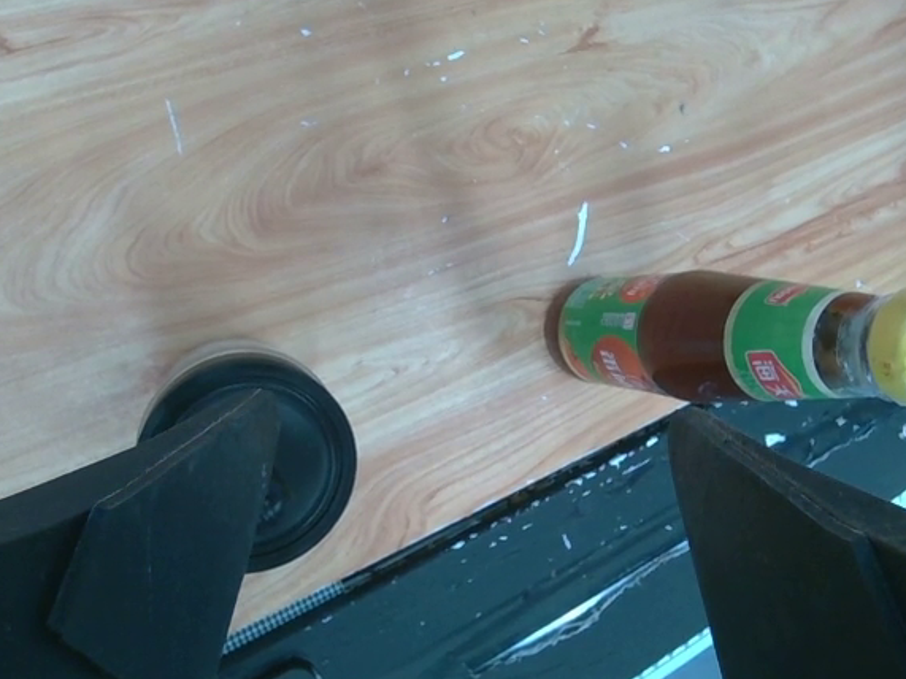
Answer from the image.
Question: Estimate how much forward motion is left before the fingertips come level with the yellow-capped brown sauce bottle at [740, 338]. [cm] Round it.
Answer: around 6 cm

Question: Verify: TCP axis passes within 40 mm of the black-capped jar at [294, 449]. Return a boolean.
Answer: false

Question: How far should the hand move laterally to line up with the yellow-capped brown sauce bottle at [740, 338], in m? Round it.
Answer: right 0.09 m

